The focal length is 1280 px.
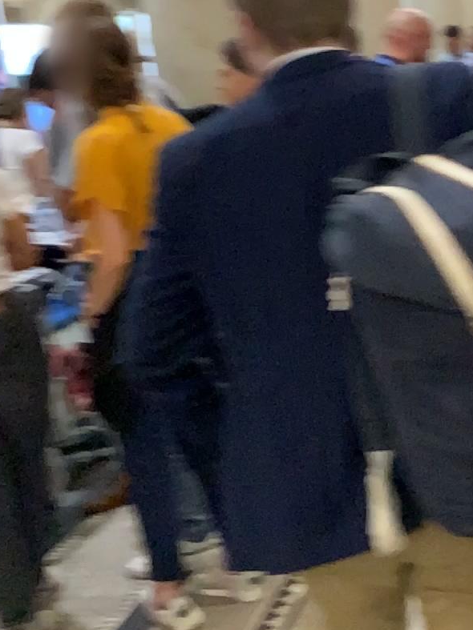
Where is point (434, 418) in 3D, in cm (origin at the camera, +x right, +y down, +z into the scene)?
(25, 13, 158)

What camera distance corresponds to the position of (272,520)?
177 centimetres

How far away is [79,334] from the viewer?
3.74 meters

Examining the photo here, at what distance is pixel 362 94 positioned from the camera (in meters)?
1.78

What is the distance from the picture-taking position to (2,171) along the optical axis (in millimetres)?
3536

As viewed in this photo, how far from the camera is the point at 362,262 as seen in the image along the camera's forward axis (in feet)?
4.98

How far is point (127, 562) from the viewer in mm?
4322

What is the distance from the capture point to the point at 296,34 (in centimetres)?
185

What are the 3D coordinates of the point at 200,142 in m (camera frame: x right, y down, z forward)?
(-0.05, -0.24, 1.82)

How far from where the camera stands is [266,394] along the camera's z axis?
1780mm

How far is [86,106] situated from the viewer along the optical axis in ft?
13.0
